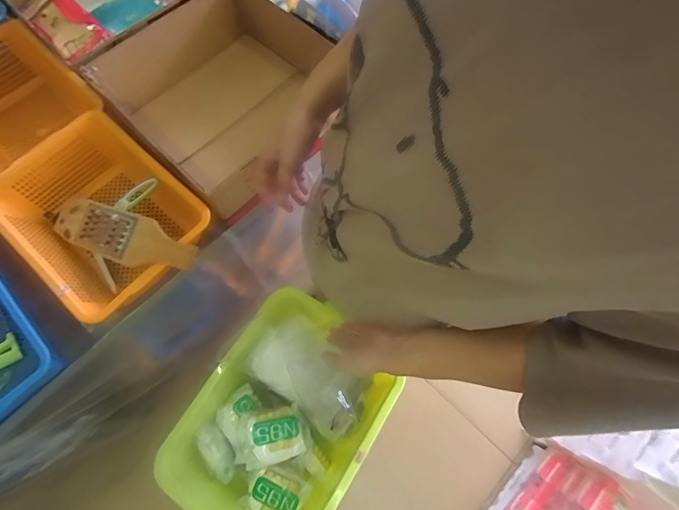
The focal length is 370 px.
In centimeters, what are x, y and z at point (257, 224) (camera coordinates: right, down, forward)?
(-19.3, -7.2, 87.3)

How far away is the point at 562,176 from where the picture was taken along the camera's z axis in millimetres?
192

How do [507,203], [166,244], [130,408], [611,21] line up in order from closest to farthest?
1. [611,21]
2. [507,203]
3. [166,244]
4. [130,408]

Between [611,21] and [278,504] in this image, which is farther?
[278,504]

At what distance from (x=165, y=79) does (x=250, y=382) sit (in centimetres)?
77.2

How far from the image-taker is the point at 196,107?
2.864 feet

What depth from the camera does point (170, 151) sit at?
0.841 m

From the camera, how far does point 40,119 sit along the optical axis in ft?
3.082

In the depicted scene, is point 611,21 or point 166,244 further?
point 166,244

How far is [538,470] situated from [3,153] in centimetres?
174.6

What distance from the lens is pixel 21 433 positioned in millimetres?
706

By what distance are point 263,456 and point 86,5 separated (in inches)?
46.67

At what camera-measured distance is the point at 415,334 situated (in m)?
0.504

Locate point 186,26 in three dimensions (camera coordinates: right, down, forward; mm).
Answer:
(-340, -506, 821)

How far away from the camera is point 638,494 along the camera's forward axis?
955 mm

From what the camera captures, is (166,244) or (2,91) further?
(2,91)

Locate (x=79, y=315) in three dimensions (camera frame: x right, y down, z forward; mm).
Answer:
(-430, 100, 609)

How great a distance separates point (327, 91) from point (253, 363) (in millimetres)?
652

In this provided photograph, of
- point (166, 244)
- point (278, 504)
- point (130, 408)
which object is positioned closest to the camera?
point (166, 244)

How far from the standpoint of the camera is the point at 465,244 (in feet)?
0.891

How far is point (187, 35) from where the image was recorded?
0.832 m

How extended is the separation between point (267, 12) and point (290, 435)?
1.000 metres

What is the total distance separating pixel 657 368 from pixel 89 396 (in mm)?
951
